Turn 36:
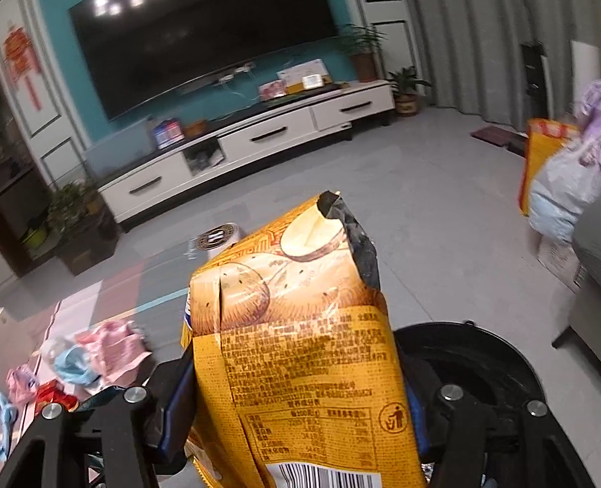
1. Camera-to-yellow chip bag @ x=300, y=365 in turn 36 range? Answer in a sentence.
The yellow chip bag @ x=300, y=365 in turn 36 sits about 0.08 meters away.
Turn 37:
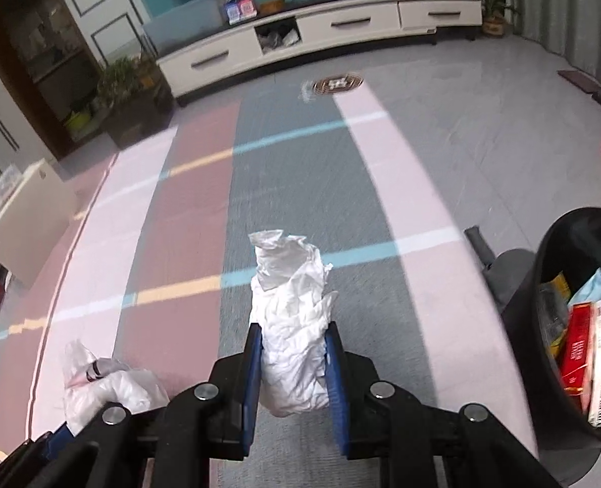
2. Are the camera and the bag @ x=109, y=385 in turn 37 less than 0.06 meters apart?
No.
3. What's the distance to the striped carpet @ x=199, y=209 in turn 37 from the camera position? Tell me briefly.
Maybe 0.34 meters.
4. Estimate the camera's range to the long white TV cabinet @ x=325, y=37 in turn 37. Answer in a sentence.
It's about 1.49 meters away.
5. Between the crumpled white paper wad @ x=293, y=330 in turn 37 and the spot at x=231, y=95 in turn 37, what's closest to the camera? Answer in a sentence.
It looks like the crumpled white paper wad @ x=293, y=330 in turn 37 is nearer.
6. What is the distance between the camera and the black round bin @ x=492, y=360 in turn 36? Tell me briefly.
0.28 meters.
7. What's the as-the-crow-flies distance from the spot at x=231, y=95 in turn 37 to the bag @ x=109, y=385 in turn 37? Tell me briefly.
Roughly 1.78 meters.
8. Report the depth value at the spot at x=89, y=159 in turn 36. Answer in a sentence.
It's about 1.62 meters away.
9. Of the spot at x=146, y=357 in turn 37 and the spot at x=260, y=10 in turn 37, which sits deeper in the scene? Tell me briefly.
the spot at x=260, y=10 in turn 37
